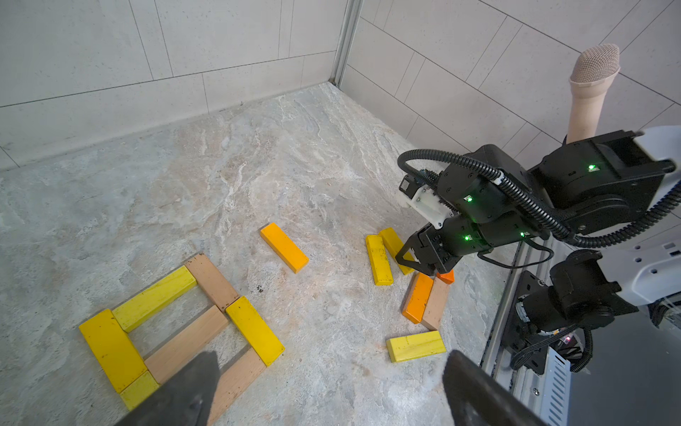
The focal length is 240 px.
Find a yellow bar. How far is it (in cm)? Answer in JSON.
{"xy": [121, 362], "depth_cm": 26.1}
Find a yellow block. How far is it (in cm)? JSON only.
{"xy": [136, 311], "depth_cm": 29.1}
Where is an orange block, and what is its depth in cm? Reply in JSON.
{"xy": [415, 299], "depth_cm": 39.9}
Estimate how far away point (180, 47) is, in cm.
44.6
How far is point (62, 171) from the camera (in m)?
0.376
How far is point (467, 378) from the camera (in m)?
0.076
